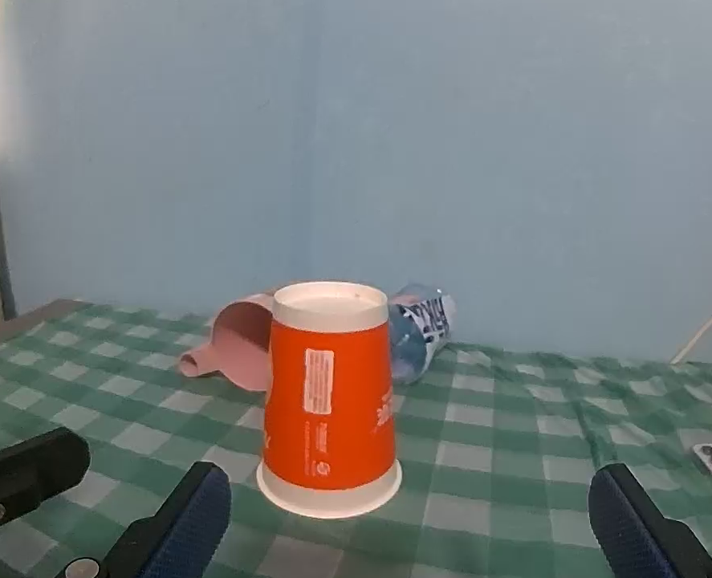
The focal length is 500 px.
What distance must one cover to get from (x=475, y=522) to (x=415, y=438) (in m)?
0.092

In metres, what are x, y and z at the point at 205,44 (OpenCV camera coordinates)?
(-0.180, -0.285, 0.510)

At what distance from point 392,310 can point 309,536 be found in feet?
0.670

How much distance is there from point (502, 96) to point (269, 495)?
41.5cm

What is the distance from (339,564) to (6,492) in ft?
0.521

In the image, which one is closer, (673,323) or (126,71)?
(673,323)

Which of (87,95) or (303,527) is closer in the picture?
(303,527)

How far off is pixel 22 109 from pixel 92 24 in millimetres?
172

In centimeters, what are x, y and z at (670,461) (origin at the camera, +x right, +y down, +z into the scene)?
(21.9, 11.8, 28.0)

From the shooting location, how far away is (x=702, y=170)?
0.418 meters

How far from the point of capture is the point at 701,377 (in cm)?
41.2

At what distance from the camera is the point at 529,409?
1.207 ft

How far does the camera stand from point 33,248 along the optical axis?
24.74 inches

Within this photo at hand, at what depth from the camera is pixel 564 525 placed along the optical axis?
0.754 feet

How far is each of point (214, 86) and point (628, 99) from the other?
44.5 cm

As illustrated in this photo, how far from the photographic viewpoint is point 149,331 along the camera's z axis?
0.510m

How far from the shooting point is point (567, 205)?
0.463m

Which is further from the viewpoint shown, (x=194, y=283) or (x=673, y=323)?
(x=194, y=283)

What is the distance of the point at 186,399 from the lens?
0.366 meters

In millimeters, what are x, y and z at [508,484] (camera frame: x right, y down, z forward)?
(90, 117, 271)

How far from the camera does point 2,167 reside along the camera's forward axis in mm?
615

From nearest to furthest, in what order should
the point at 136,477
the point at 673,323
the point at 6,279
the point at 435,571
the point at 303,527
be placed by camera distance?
the point at 435,571 → the point at 303,527 → the point at 136,477 → the point at 673,323 → the point at 6,279

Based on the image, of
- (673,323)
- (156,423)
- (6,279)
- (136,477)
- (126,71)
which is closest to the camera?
(136,477)
